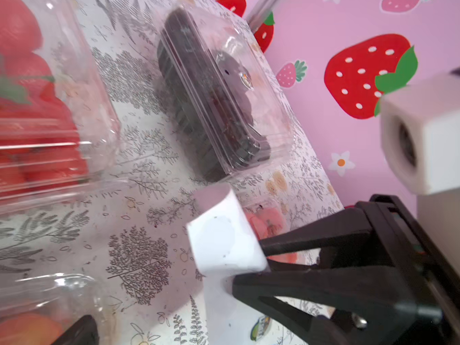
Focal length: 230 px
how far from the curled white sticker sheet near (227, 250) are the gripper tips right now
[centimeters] 3.2 cm
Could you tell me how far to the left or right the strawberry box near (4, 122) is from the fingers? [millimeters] Left: 114 mm
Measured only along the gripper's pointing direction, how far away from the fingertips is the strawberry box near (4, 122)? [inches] 2.7 in
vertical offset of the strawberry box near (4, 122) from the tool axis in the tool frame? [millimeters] Up: 63 mm
